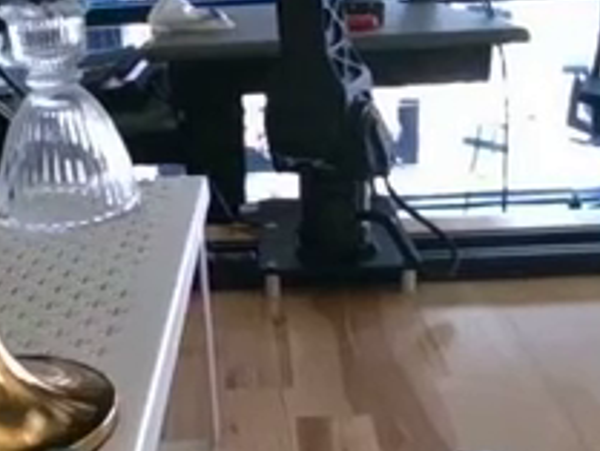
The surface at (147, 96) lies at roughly 123.3 cm from the camera.
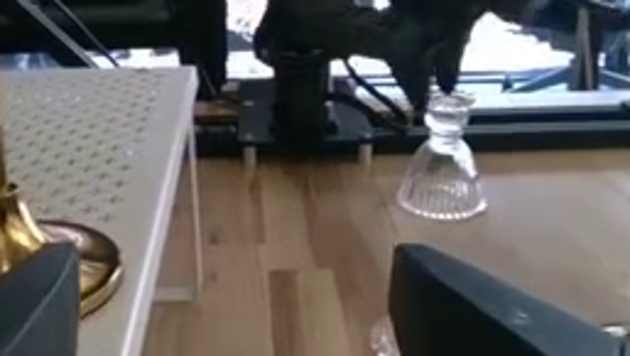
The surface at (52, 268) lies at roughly 9.1 cm from the camera.
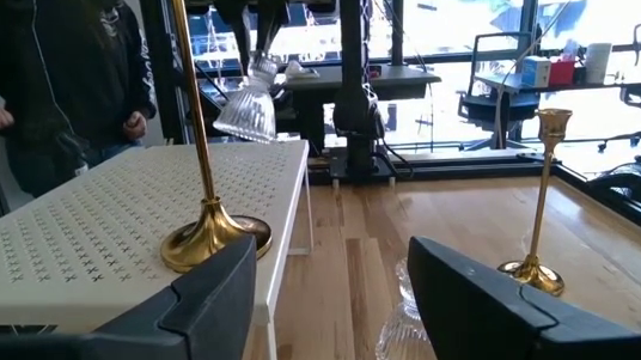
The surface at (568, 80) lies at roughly 240.2 cm from the camera.
